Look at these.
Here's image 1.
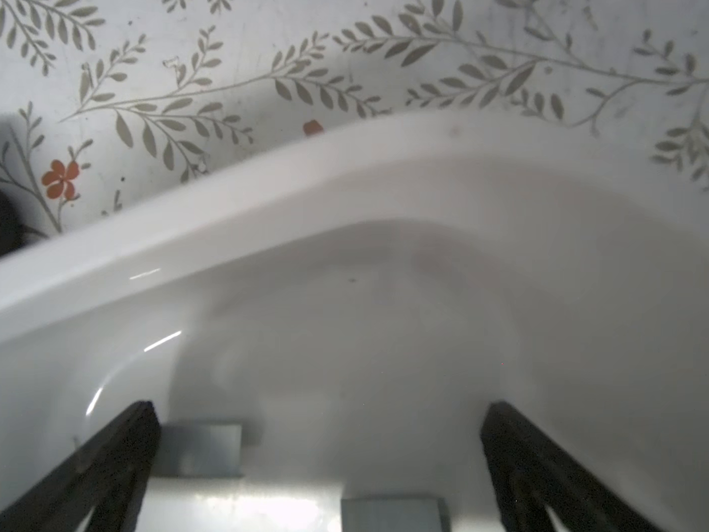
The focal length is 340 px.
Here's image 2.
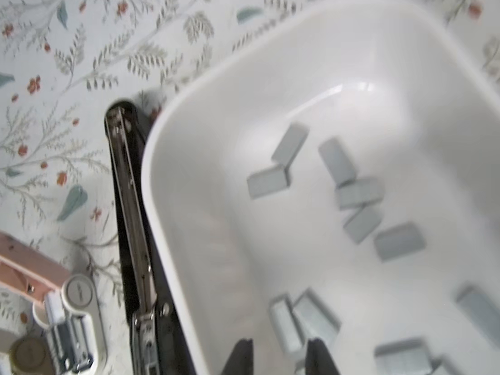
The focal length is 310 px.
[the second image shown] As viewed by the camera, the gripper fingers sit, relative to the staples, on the left.
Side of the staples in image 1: left.
